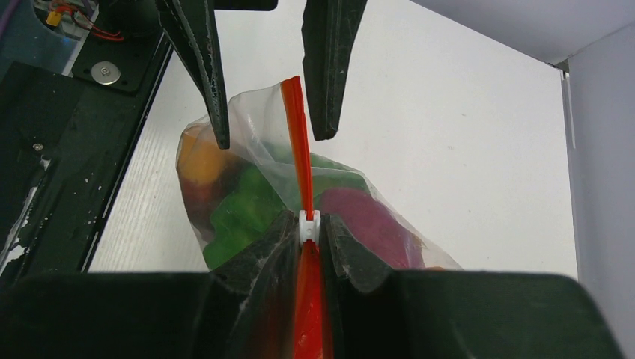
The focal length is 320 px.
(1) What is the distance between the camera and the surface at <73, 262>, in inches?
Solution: 12.7 in
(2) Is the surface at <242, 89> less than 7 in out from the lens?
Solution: No
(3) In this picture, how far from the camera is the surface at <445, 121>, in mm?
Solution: 531 mm
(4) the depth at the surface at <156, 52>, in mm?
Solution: 403 mm
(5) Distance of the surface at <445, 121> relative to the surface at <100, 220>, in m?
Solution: 0.502 m
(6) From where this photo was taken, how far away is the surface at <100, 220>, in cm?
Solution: 34.0 cm
